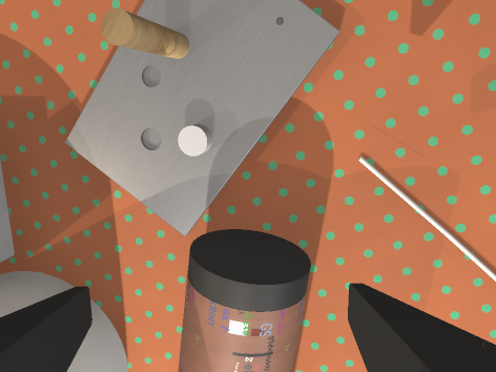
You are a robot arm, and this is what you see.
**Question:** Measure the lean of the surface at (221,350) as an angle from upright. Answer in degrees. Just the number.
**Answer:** 84

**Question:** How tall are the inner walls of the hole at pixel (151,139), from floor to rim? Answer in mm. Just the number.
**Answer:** 3

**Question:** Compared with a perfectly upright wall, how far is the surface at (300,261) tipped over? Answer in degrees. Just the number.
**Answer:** 0

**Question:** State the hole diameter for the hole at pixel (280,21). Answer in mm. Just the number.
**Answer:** 4

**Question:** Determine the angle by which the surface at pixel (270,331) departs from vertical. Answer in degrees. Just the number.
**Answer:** 56

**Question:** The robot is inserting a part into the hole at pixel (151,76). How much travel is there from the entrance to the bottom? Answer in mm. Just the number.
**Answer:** 3

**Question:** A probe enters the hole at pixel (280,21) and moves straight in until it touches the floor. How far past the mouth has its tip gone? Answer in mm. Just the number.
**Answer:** 3

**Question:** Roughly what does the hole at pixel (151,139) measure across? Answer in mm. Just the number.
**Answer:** 14

